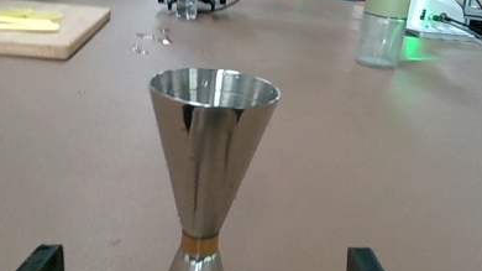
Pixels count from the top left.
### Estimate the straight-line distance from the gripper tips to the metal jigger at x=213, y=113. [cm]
Distance is 5.0 cm.

